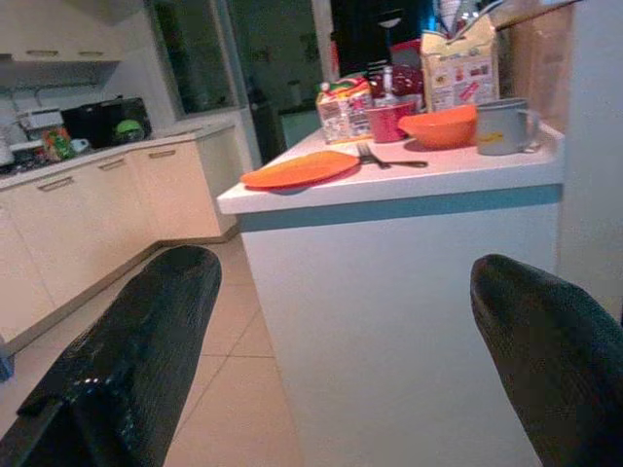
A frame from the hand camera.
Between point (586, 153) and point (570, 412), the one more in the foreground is point (570, 412).
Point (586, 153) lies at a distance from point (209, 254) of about 0.62 m.
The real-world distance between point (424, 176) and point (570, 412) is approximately 0.59 m.
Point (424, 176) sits 0.62 m from the camera.
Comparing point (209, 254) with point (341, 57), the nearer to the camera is point (209, 254).
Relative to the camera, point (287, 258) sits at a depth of 0.76 m.
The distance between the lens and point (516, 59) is 0.79 m.
